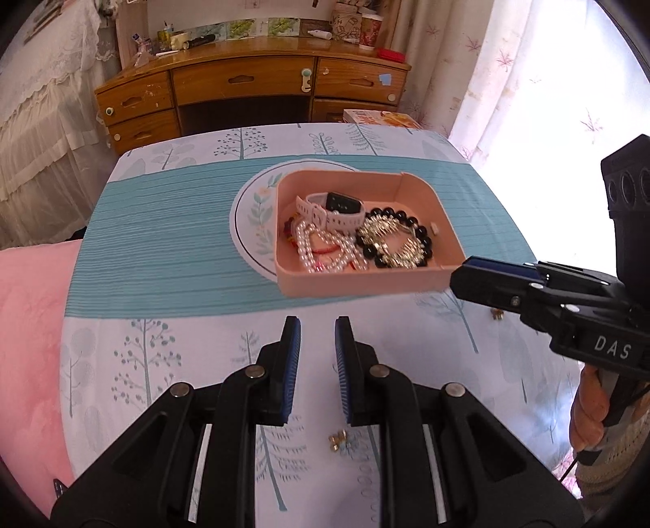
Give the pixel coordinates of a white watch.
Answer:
[333, 211]

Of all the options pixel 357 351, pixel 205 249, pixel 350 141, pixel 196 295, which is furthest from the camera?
pixel 350 141

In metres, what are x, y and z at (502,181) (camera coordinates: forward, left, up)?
(0.455, -0.433, 0.174)

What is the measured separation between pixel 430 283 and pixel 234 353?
0.187 m

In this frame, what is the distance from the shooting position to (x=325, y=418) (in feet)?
0.543

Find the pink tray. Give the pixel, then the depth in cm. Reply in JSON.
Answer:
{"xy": [358, 280], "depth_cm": 20.0}

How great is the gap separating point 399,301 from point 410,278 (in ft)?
0.112

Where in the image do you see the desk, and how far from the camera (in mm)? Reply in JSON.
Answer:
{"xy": [170, 325], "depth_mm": 192}

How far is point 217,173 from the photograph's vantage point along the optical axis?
308 millimetres

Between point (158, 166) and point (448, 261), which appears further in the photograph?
point (158, 166)

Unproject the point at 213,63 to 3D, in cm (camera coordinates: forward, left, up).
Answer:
(56.9, 33.6, 61.3)

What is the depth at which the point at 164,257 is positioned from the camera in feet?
0.752

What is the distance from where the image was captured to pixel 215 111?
732 millimetres

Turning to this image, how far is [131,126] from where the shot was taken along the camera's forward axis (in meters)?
0.646

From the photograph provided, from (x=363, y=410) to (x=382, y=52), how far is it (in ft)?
3.224

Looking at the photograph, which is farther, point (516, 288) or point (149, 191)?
point (149, 191)

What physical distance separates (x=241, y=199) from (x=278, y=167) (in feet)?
0.253

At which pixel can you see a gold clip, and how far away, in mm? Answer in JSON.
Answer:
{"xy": [339, 440], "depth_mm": 155}

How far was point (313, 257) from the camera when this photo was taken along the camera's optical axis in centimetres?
23.5

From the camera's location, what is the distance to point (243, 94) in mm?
688

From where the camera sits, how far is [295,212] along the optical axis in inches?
10.46
